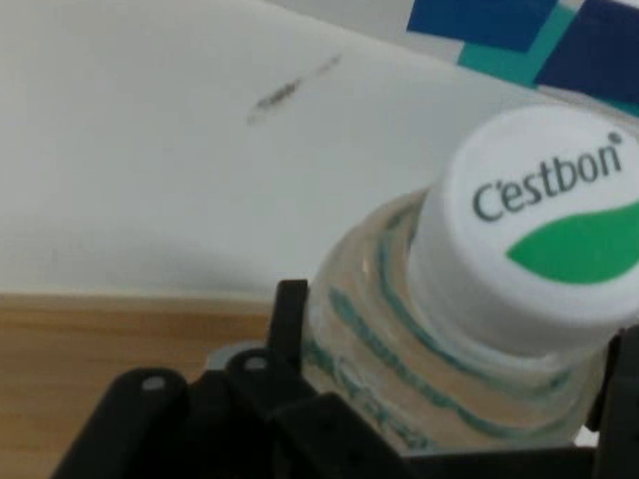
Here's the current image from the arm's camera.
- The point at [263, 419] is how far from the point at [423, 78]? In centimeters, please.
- Looks like 26.1 cm.
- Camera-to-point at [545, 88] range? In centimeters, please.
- I'd say 35.7 cm.
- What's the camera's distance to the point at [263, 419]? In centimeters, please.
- Looks like 12.4 cm.
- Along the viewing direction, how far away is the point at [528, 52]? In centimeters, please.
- Around 33.7 cm.
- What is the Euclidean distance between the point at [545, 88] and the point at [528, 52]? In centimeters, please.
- Approximately 2.5 cm.
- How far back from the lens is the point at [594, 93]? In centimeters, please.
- I'd say 34.9 cm.
